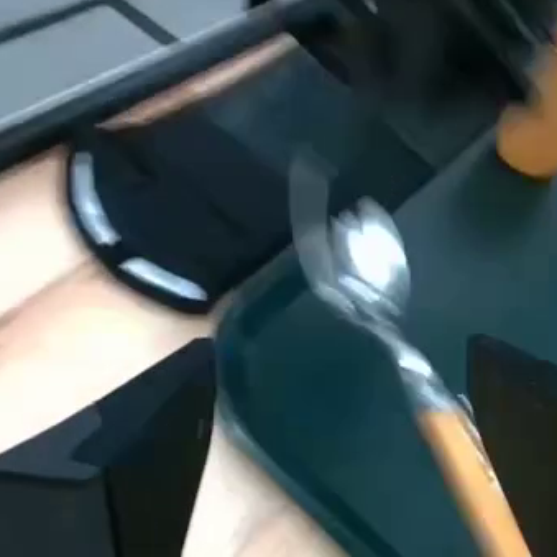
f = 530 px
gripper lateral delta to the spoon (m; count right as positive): 0.010
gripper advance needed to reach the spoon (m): 0.083
